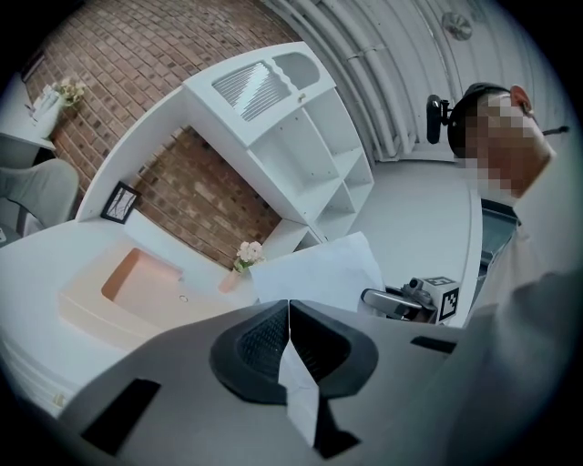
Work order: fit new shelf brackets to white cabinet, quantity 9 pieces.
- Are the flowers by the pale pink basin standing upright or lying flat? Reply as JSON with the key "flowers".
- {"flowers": "upright"}
- Of the two, the point at 390,174 and the spot at 319,270, which is closest to the camera? Answer in a sentence.
- In the depth comparison of the point at 390,174 and the spot at 319,270, the closer one is the spot at 319,270.
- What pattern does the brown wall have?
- Brickwork
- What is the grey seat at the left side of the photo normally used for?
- Sitting on
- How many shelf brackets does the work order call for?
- 9 pieces
- How far back from the point at 295,213 is the point at 337,135 along the optical axis in cm? A rough figure will do. Answer in a sentence.
- In this image, the point at 337,135 is behind the point at 295,213 by roughly 16cm.
- Relative to the camera, is the point at 381,186 nearer than the point at 291,307? Reply YES or NO.
- NO
